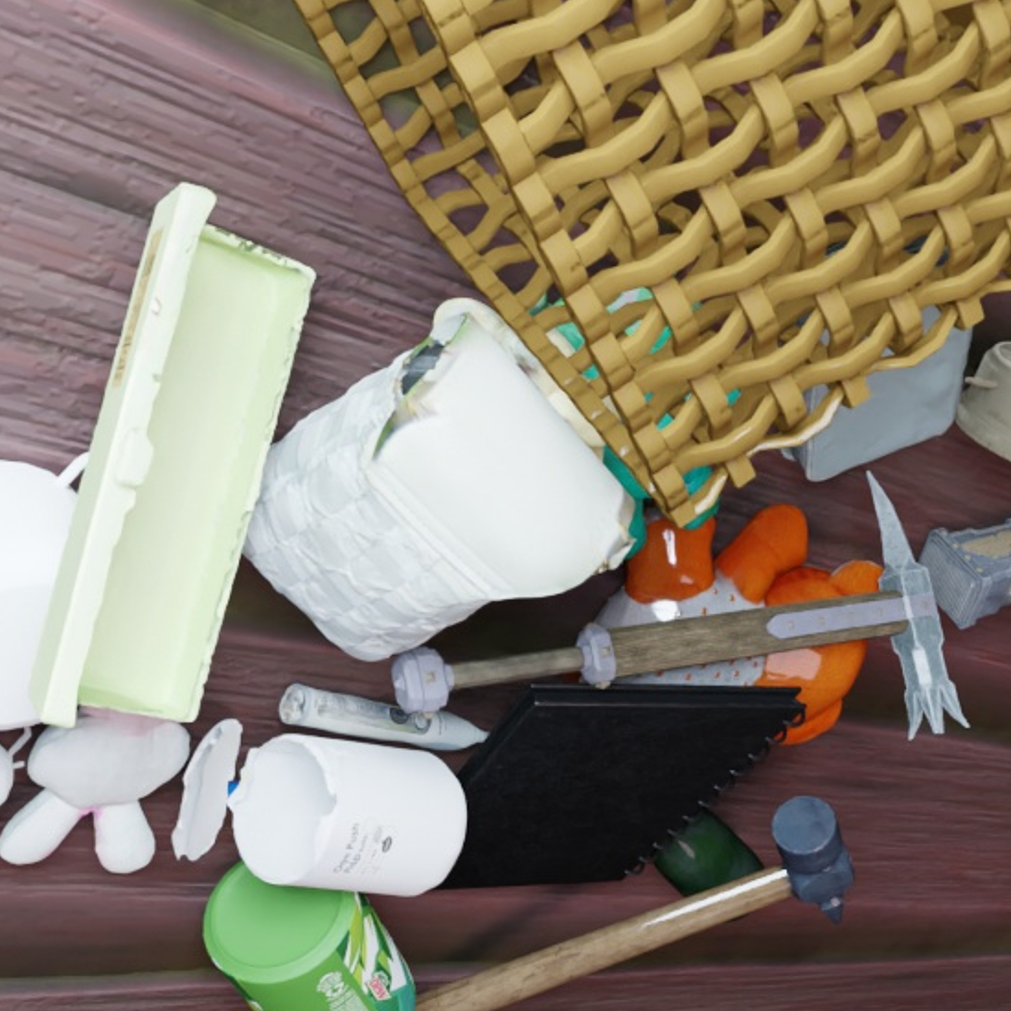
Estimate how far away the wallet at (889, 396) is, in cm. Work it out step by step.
Endpoints: (787, 454), (967, 356)
True span ≈ 10.5 cm
Span in the image = sqrt((967 - 787)^2 + (454 - 356)^2) = 205 px
Focal length ≈ 1690 px
Distance = focal length * true span / span in the image = 1690 * 10.5 / 205 = 86.6 cm
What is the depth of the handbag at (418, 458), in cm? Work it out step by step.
Endpoints: (306, 616), (569, 401)
True span ≈ 14.1 cm
Span in the image = sqrt((569 - 306)^2 + (616 - 401)^2) = 340 px
Distance = focal length * true span / span in the image = 1690 * 14.1 / 340 = 70.1 cm
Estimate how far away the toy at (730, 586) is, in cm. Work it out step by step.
Endpoints: (628, 560), (865, 659)
True span ≈ 14.4 cm
Span in the image = sqrt((865 - 628)^2 + (659 - 560)^2) = 257 px
Distance = focal length * true span / span in the image = 1690 * 14.4 / 257 = 94.7 cm
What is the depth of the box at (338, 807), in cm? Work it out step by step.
Endpoints: (183, 790), (466, 837)
True span ≈ 14.2 cm
Span in the image = sqrt((466 - 183)^2 + (837 - 790)^2) = 287 px
Distance = focal length * true span / span in the image = 1690 * 14.2 / 287 = 83.6 cm
